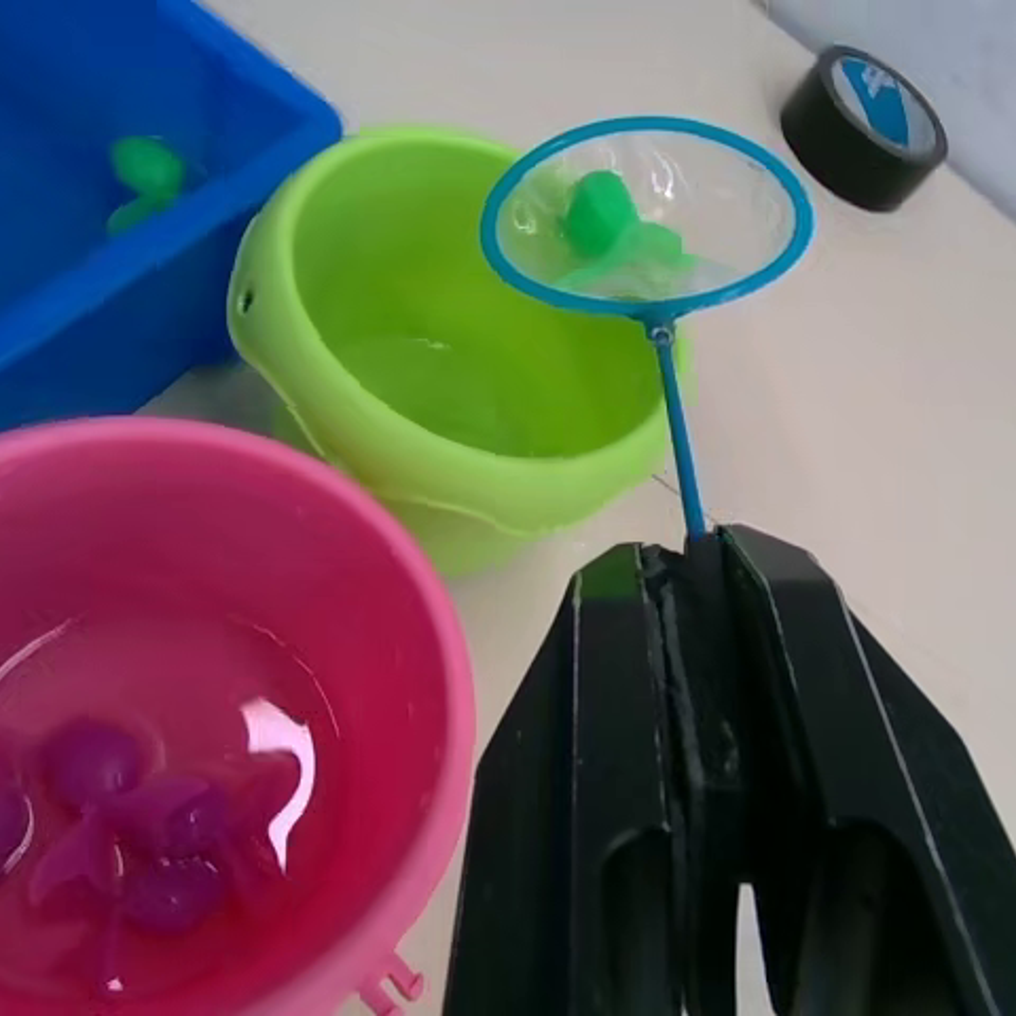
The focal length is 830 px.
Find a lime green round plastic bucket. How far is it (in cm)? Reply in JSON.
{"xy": [454, 360], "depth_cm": 28.0}
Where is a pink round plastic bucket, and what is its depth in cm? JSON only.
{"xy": [187, 701], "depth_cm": 20.1}
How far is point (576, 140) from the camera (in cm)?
20.3
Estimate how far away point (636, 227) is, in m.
0.19
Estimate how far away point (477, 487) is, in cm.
18.5
